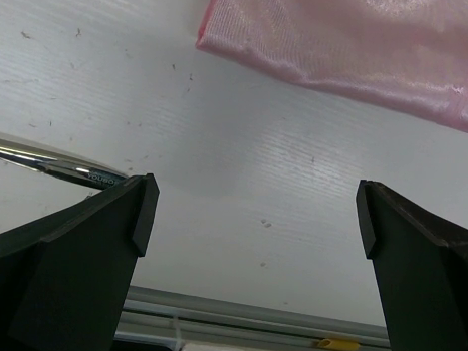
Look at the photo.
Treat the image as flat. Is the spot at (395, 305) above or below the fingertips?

below

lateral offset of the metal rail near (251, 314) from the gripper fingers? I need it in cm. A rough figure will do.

1 to the left

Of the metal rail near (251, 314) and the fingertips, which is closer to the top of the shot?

the fingertips

